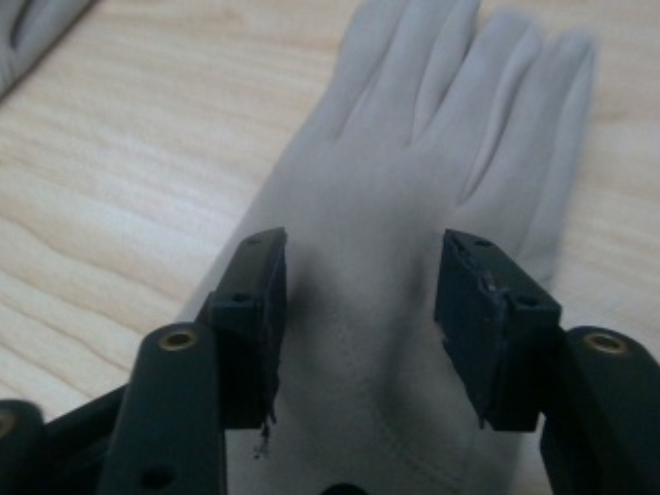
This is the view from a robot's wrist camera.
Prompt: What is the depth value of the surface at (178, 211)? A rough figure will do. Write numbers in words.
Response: thirteen centimetres

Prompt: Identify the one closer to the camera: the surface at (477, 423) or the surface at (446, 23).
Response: the surface at (477, 423)

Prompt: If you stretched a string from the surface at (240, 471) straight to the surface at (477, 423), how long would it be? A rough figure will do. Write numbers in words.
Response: five centimetres

